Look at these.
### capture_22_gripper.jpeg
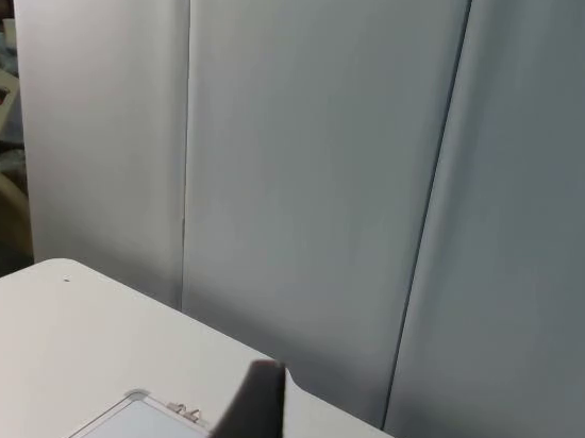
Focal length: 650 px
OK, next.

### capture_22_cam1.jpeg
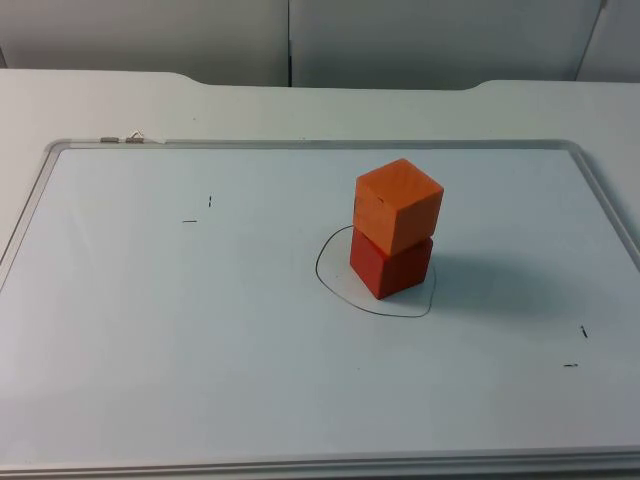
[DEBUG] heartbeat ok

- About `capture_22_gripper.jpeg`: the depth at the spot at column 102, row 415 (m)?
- 0.790m.
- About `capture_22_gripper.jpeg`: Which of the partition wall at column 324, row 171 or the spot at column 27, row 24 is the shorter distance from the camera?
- The partition wall at column 324, row 171.
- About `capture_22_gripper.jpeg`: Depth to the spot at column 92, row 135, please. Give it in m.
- 1.091m.
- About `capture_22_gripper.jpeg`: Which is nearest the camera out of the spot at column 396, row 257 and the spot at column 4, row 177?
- The spot at column 396, row 257.
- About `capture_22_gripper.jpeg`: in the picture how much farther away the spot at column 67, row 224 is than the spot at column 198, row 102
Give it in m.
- 0.284m.
